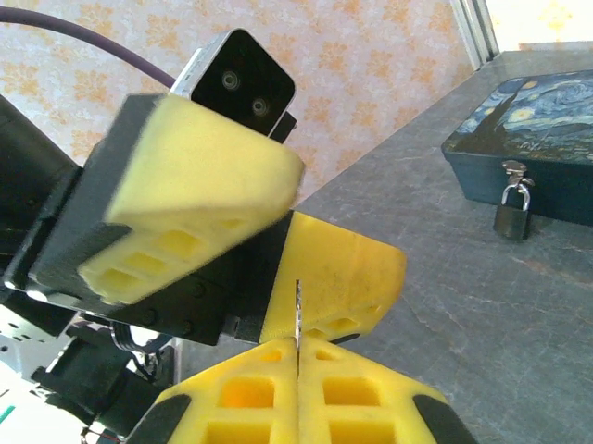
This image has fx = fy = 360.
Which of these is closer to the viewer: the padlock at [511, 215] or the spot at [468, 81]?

the padlock at [511, 215]

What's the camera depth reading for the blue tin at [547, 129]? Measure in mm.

around 315 millimeters

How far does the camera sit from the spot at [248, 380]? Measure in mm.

around 71 millimeters

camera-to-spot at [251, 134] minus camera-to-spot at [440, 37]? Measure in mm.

around -596 millimeters

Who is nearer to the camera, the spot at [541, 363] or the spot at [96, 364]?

the spot at [541, 363]

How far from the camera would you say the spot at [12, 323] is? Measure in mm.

around 209 millimeters

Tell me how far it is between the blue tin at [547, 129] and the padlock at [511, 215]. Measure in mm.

around 80 millimeters

